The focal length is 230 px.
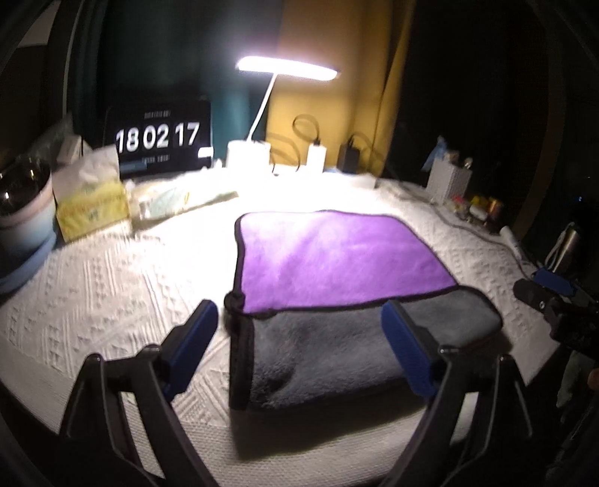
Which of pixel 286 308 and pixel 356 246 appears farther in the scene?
pixel 356 246

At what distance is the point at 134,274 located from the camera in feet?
0.669

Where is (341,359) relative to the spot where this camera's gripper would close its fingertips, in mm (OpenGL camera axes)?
(34, -56, -28)

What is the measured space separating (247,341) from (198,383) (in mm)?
52

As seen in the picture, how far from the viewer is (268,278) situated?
9.20 inches

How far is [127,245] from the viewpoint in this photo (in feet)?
0.772

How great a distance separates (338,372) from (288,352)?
1.55 inches

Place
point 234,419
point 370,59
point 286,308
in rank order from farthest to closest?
point 370,59
point 286,308
point 234,419

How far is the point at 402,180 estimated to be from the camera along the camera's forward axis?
63.1 cm

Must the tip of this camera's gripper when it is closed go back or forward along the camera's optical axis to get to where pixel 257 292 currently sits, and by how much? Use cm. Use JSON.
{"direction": "forward", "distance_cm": 8.5}

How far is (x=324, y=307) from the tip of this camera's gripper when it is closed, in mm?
88

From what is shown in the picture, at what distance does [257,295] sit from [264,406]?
112 mm

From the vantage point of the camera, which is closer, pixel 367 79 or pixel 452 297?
pixel 452 297

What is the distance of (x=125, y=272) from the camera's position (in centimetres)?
20.1

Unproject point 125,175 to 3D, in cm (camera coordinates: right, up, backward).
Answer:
(-34.5, 13.4, -35.1)

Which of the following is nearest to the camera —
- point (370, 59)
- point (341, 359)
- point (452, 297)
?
point (341, 359)

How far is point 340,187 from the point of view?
19.86 inches

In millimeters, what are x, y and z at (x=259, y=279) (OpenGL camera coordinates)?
(-40, -38, -231)

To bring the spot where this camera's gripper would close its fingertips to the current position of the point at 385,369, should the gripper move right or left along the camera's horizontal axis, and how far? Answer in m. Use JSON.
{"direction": "right", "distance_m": 0.066}

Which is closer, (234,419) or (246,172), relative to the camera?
(234,419)

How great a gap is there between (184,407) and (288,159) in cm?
53.4

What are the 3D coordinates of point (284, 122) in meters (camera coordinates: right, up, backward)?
(-0.031, 0.278, -0.483)

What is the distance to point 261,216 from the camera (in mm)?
339

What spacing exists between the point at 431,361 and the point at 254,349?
11.7 cm

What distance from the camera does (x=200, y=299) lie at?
0.201 metres

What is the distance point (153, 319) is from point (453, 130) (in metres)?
0.811

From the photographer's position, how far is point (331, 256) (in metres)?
0.282
